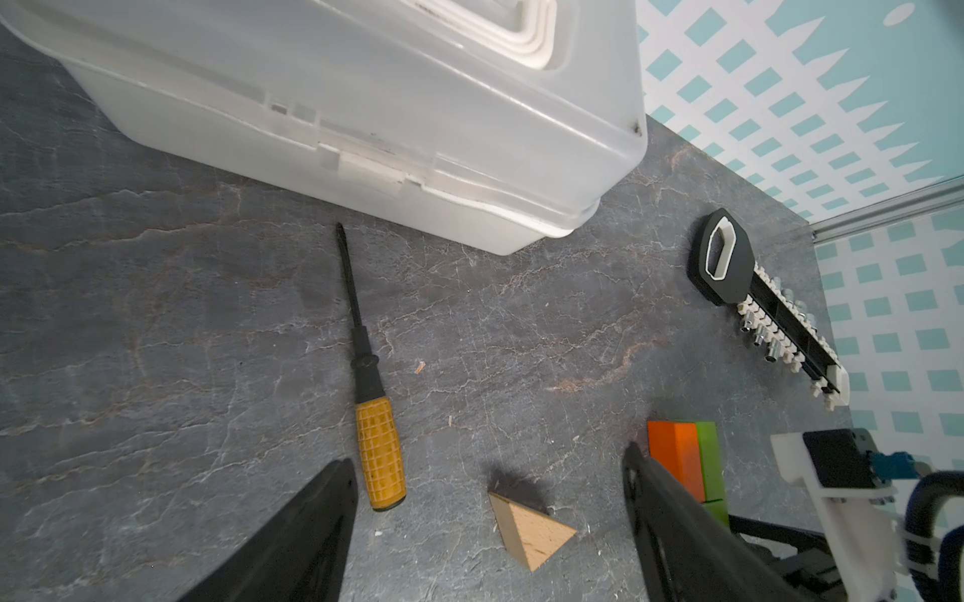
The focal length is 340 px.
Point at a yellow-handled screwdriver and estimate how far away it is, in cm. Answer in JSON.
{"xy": [379, 446], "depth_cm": 18.5}
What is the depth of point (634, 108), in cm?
16.8
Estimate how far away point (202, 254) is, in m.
0.18
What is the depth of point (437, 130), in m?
0.15
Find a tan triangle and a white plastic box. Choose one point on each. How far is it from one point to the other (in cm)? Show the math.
Tan triangle: pixel (533, 536), depth: about 20.8 cm
White plastic box: pixel (457, 118), depth: about 14.6 cm
Gap across the image: about 21.5 cm
Depth gap = 20.8 - 14.6 = 6.2 cm
Total distance = sqrt(gap across the image^2 + depth gap^2) = sqrt(21.5^2 + 6.2^2) = 22.4 cm
